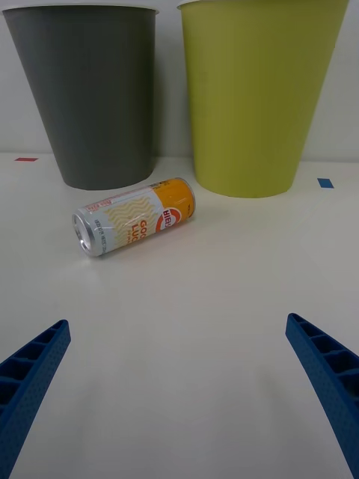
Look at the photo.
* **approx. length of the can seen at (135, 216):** 14 centimetres
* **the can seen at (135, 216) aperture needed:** 5 centimetres
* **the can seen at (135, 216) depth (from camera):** 31 centimetres
